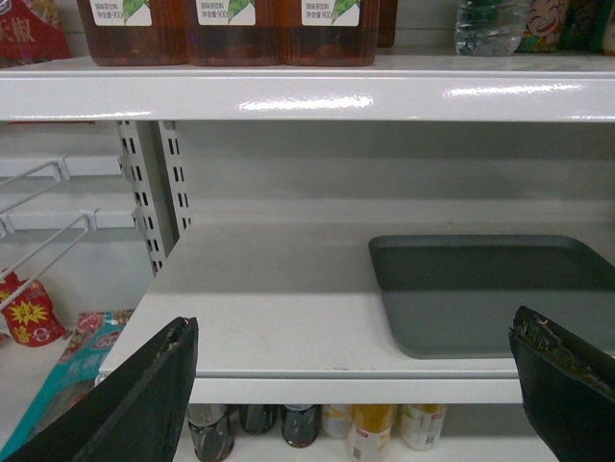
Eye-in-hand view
[request] Work out how far the surface at column 337, row 443 is from the camera's viewpoint. Measure in cm. Answer in JSON.
[reply] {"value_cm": 63.1}
[request] Work out which of the surface at column 163, row 188 and the surface at column 388, row 105 is closer to the camera. Answer in JSON.
[reply] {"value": "surface at column 388, row 105"}
[request] Is the surface at column 561, row 435 farther from the camera than the surface at column 52, row 144? Answer in JSON.
[reply] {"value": false}
[request] What depth does the camera see the surface at column 541, row 21 at, in cm? Answer in JSON.
[reply] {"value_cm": 44.0}
[request] the depth at the surface at column 98, row 177, in cm? Answer in JSON.
[reply] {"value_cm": 64.2}
